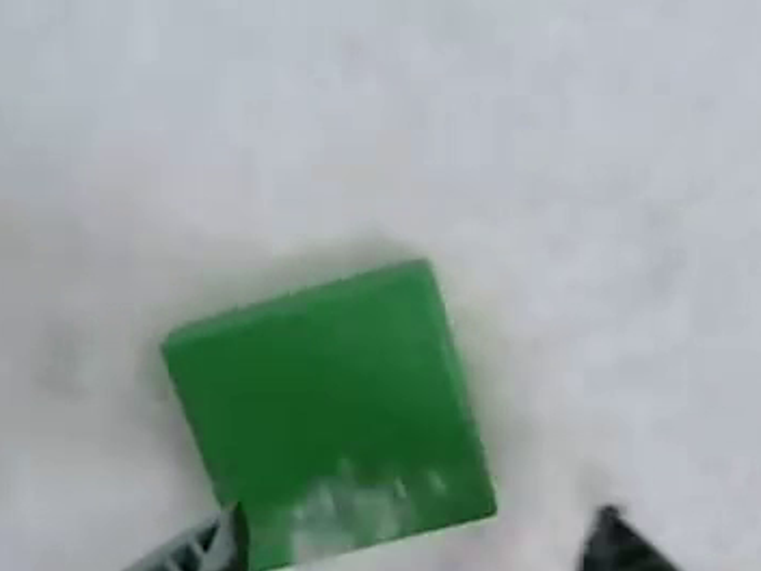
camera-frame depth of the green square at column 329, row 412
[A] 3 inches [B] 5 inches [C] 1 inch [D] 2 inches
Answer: B
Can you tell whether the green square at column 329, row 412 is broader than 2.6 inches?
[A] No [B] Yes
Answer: A
